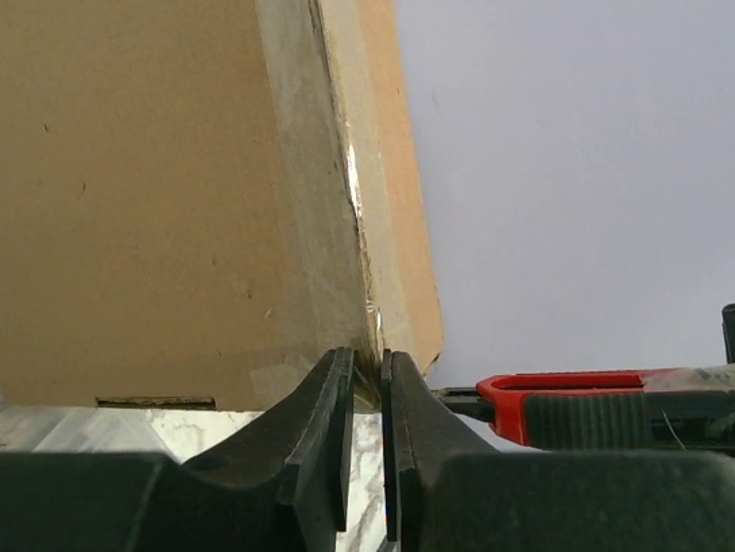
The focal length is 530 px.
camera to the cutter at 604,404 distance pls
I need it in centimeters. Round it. Approximately 12 centimeters.
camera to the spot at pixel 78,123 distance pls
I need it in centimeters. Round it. Approximately 18 centimeters.
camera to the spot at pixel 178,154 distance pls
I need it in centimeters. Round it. Approximately 17 centimeters.
